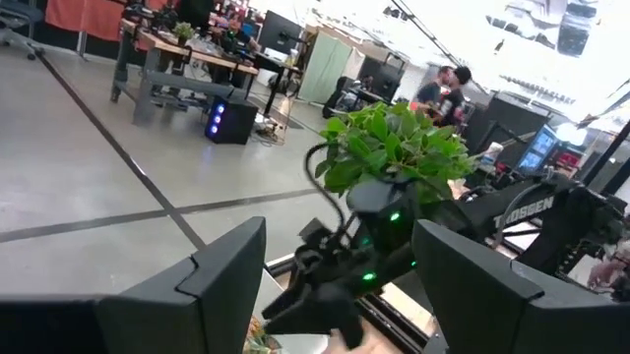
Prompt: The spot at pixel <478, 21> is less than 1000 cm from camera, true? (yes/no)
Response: yes

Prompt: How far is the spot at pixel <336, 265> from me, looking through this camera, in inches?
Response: About 15.1 in from the camera.

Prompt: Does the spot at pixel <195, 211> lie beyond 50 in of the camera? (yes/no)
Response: yes

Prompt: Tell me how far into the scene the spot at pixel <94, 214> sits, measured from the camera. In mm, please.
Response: It's about 1812 mm away.

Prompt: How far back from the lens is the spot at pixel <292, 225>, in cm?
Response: Around 262.1 cm.

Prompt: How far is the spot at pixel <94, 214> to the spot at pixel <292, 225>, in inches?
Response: Roughly 53.4 in.

